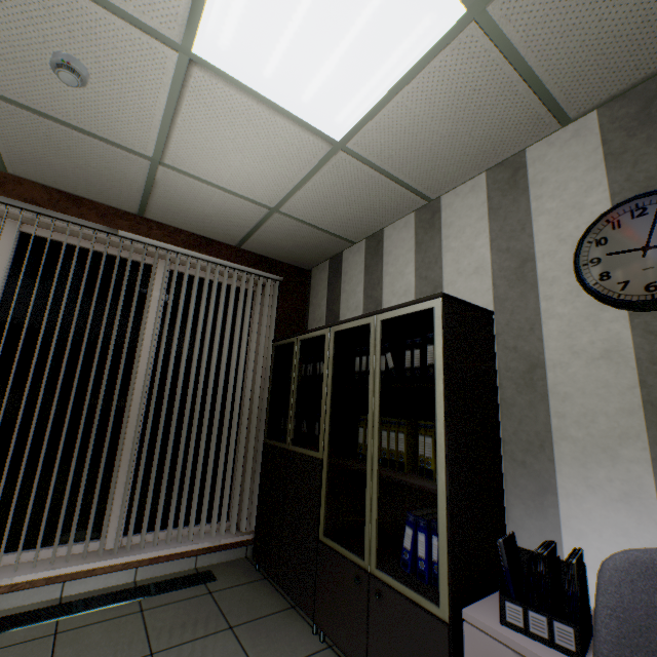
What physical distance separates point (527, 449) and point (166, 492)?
10.4ft

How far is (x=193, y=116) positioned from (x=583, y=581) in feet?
10.3

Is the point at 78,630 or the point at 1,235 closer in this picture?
the point at 78,630

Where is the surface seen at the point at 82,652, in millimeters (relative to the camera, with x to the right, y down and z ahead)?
(-1507, 1985, 2014)

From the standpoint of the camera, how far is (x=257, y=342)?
13.0 ft

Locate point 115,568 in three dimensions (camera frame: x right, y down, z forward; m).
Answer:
(-1.80, 2.02, 2.77)

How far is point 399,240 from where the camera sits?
3057 millimetres

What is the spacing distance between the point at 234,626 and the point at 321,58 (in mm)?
3607

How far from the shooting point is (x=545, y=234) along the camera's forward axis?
6.57 ft

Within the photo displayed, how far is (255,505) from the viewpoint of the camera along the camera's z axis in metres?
3.39

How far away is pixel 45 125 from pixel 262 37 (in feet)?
5.60

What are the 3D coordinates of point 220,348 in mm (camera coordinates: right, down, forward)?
(-1238, 229, 3754)

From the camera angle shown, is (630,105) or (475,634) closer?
(475,634)

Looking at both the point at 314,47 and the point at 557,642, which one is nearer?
the point at 557,642

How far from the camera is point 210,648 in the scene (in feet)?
6.91

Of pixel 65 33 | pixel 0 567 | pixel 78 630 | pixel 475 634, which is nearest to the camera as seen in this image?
pixel 475 634

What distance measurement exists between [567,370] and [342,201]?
208 centimetres

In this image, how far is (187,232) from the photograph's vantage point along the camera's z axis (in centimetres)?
356

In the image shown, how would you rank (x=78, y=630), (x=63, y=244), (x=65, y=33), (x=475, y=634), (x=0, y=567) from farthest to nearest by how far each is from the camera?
(x=63, y=244) → (x=0, y=567) → (x=78, y=630) → (x=65, y=33) → (x=475, y=634)

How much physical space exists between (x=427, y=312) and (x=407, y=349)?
0.29 metres

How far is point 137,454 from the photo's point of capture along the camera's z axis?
309 centimetres

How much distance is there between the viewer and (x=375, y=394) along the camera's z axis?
7.11 feet

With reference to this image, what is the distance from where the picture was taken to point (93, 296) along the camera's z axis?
314 centimetres
